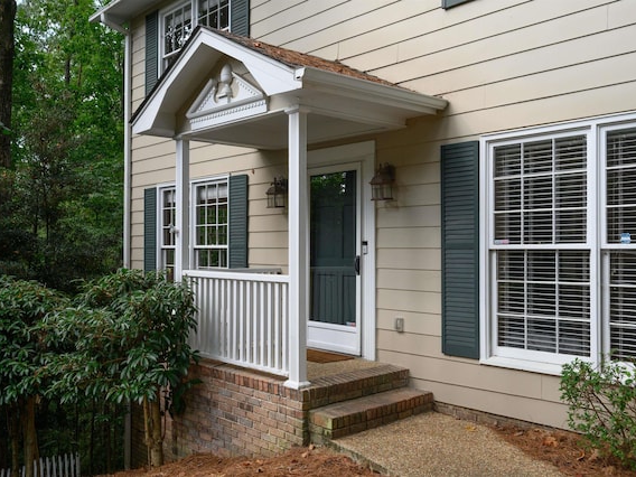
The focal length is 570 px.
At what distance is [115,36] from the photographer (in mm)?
15250

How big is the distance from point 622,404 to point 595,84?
2178 mm

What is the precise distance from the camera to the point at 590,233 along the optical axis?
13.4 feet

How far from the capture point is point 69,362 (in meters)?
4.84

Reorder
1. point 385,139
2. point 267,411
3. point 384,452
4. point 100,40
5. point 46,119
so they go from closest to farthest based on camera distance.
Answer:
point 384,452 → point 267,411 → point 385,139 → point 46,119 → point 100,40

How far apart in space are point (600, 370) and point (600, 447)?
54 centimetres

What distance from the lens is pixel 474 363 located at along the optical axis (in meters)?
4.69

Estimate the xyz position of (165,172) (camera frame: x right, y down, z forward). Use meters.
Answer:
(-2.25, -0.96, 8.39)

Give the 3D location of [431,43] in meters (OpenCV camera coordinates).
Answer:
(1.01, -1.74, 5.13)

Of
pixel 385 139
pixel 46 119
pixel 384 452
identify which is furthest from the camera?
pixel 46 119

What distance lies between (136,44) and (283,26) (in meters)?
3.59

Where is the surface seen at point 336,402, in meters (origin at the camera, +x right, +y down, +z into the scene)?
(0.14, 1.28, 4.48)

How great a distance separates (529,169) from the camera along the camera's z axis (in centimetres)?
445

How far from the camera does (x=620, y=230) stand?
13.1 ft

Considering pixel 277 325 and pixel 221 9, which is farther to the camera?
pixel 221 9

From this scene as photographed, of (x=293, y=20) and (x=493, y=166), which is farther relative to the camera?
(x=293, y=20)

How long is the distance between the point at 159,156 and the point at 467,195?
528cm

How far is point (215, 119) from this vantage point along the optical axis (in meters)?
5.24

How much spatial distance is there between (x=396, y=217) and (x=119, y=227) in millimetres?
9203

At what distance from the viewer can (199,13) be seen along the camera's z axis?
784 cm

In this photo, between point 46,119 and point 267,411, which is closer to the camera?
point 267,411

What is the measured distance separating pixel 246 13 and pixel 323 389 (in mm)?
4872

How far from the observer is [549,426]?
425 cm
